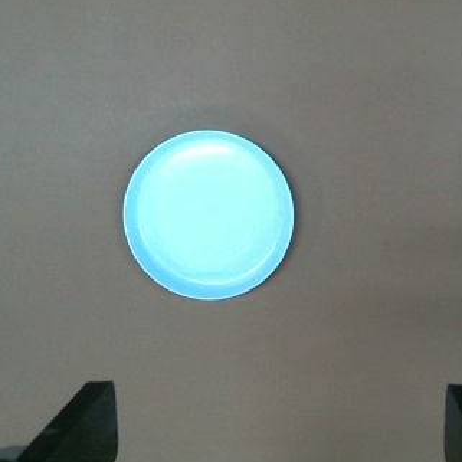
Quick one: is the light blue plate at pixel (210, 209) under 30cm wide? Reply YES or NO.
YES
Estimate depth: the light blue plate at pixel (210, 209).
62.2cm
